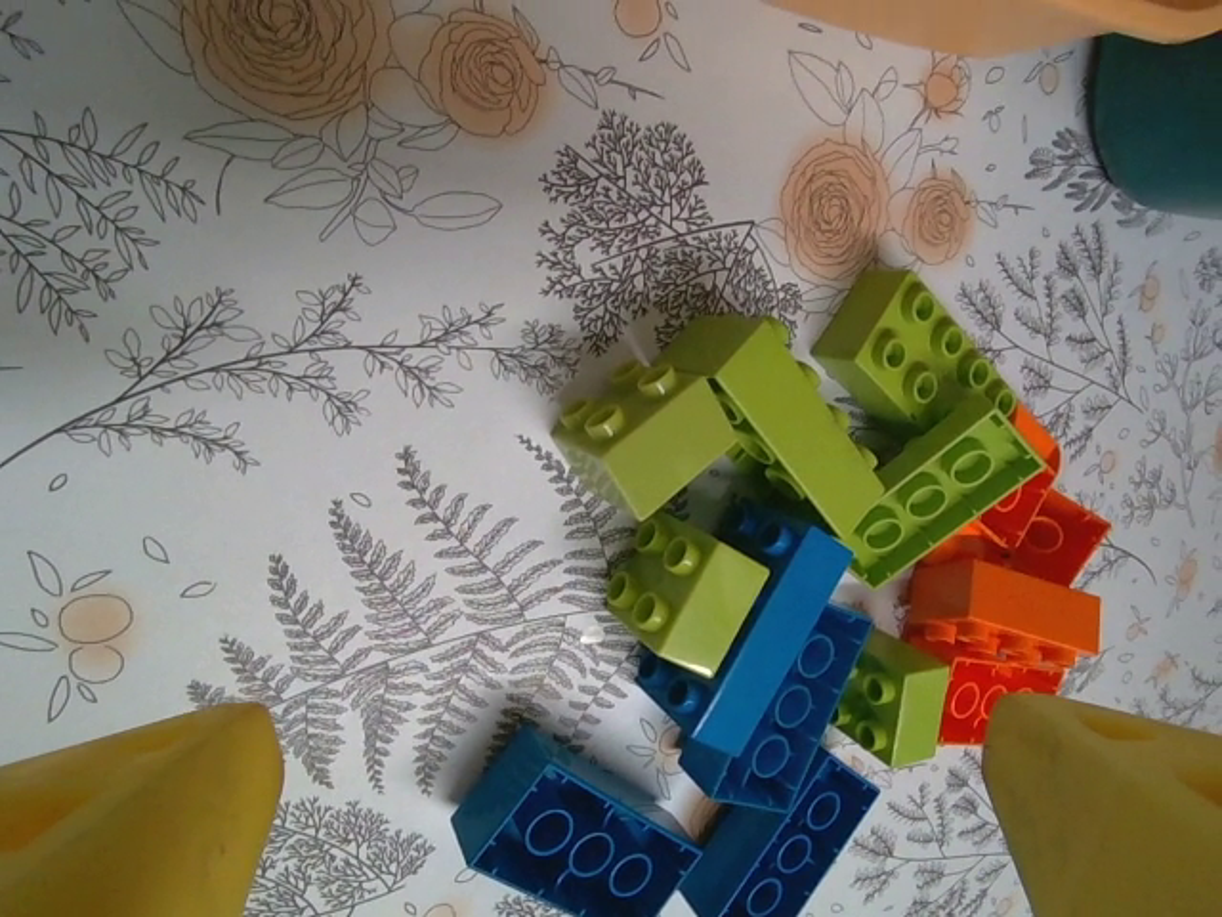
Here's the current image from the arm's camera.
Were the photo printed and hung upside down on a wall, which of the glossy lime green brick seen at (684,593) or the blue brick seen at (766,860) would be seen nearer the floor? the glossy lime green brick
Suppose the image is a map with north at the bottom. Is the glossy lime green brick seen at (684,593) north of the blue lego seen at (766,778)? no
